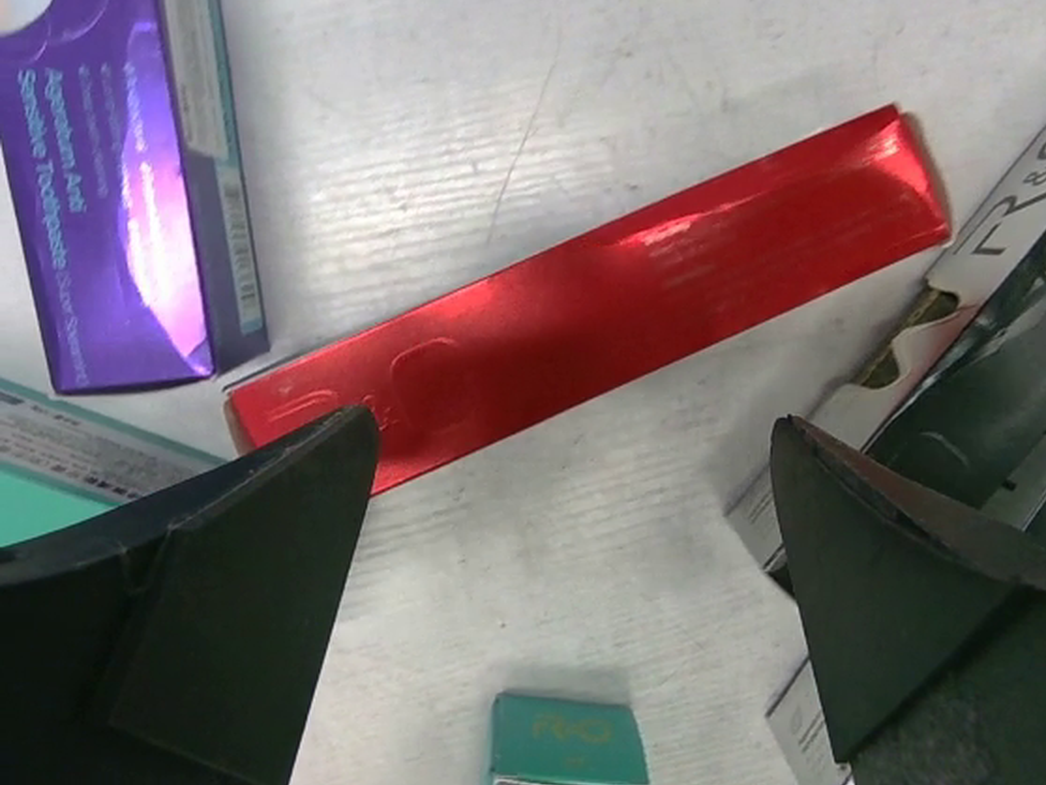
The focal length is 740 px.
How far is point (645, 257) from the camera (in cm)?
18.3
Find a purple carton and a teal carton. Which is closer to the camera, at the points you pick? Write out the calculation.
Purple carton: pixel (119, 135), depth: about 16.9 cm
Teal carton: pixel (548, 740), depth: about 22.6 cm
Depths: 16.9 < 22.6
Closer to the camera: purple carton
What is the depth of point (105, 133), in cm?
16.8
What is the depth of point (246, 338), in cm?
20.2
